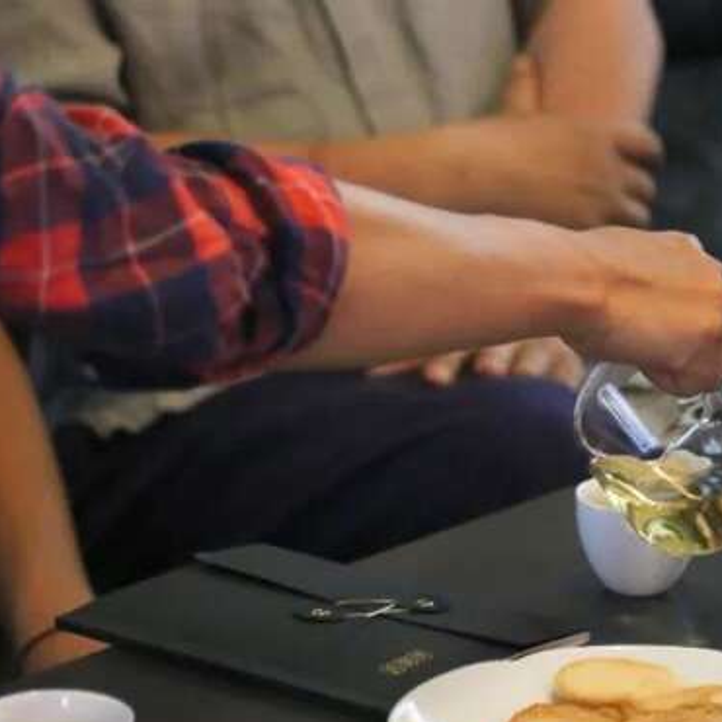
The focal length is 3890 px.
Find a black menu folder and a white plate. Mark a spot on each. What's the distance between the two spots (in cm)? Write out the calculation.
Black menu folder: at (293, 642), depth: about 178.9 cm
White plate: at (531, 680), depth: about 173.1 cm
Offset in the image plane: about 11.2 cm
Depth offset = 178.9 - 173.1 = 5.8 cm
Straight-line distance = sqrt(offset in the image plane^2 + depth offset^2) = sqrt(11.2^2 + 5.8^2) = 12.6 cm
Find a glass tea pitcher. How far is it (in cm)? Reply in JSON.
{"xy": [681, 459], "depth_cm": 185.2}
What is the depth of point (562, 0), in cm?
250.4
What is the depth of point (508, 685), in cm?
172.2
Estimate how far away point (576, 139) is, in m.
2.433
